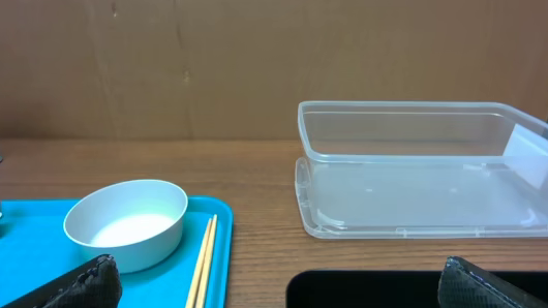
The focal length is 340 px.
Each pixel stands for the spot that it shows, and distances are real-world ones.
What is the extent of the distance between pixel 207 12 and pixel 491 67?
49.2 centimetres

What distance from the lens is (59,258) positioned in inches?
13.90

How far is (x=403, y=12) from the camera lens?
1.746 feet

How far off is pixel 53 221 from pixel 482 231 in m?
0.511

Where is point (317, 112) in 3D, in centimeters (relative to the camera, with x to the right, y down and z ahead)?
(6.4, -6.1, 48.8)

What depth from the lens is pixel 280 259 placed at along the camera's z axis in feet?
1.167

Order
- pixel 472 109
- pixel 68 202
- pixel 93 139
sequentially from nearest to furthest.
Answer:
pixel 68 202 < pixel 472 109 < pixel 93 139

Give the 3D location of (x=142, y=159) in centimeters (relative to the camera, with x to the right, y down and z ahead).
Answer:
(-22.2, 1.0, 56.8)

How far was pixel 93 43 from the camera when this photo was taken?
56.6 cm

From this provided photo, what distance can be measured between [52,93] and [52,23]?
12.7cm

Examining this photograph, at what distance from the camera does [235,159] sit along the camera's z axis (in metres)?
0.567

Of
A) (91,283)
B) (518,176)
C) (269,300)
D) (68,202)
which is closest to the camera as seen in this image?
(91,283)

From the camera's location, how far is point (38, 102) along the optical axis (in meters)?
0.619

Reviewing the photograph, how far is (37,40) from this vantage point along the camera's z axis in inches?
22.28

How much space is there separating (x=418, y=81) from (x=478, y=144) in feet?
0.482

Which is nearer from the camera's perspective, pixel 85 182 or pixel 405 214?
pixel 405 214

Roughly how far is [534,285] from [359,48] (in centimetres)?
41.1

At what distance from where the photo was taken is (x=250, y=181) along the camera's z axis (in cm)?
50.3

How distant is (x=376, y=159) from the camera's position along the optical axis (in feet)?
1.123

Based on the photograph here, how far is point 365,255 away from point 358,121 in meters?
0.212

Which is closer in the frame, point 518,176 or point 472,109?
point 518,176

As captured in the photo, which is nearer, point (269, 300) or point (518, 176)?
point (269, 300)

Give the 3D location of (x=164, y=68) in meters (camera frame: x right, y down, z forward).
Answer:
(-0.189, -0.148, 0.583)
